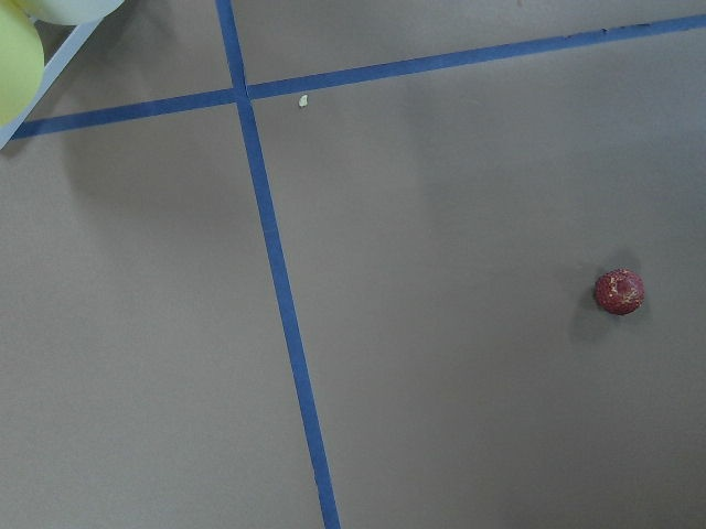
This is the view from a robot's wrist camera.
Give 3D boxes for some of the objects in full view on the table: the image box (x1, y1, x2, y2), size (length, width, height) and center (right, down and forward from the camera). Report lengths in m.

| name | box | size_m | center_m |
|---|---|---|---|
| dark red ball | [595, 269, 644, 315] | [0.028, 0.026, 0.027] | [0.178, 0.019, 0.348] |

